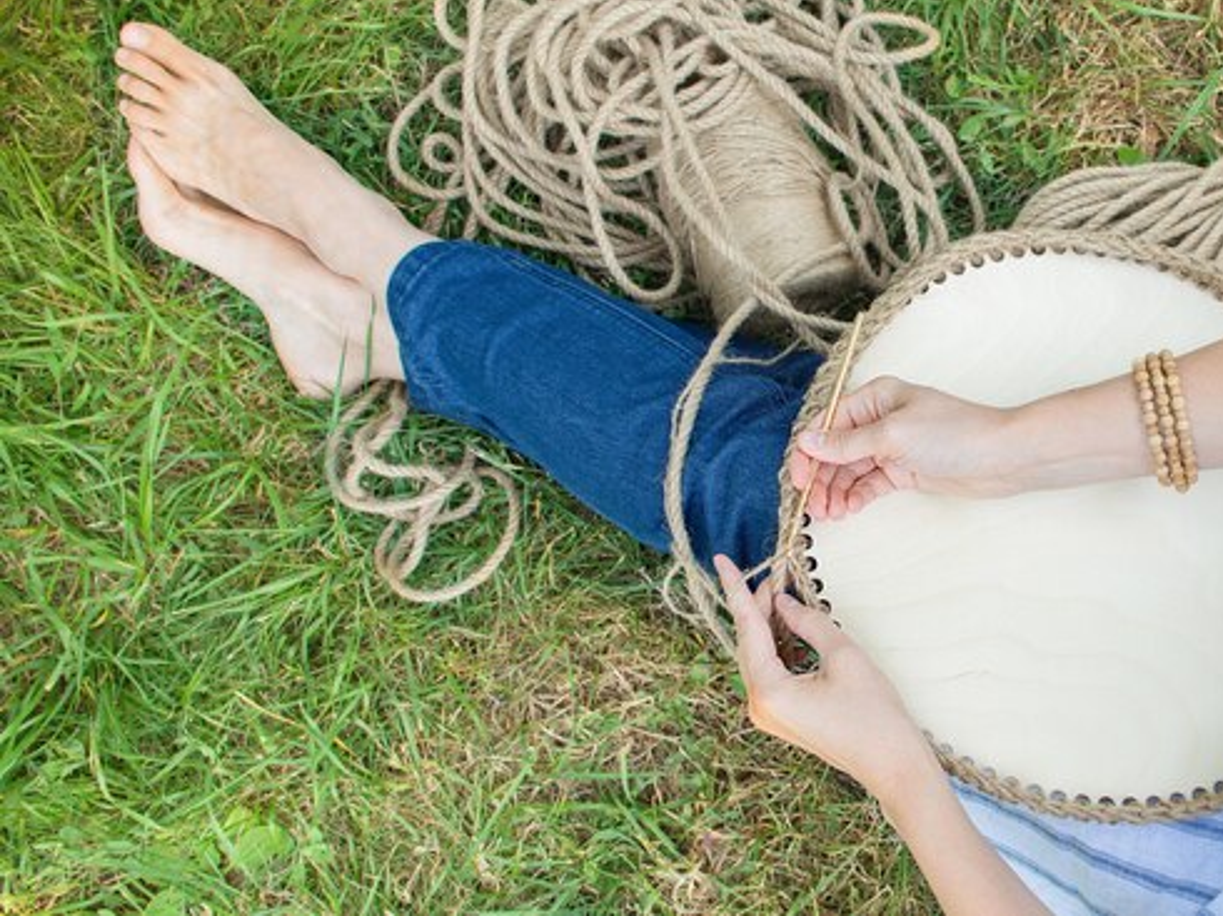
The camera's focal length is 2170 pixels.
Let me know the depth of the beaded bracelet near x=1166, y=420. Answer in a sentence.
The beaded bracelet near x=1166, y=420 lies at roughly 106.4 centimetres from the camera.

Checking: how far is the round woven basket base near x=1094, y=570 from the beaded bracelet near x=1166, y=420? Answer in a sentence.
Going straight from the round woven basket base near x=1094, y=570 to the beaded bracelet near x=1166, y=420 covers 11.8 centimetres.

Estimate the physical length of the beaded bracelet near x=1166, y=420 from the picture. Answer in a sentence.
Measured along its longest side, the beaded bracelet near x=1166, y=420 is about 7.0 centimetres.

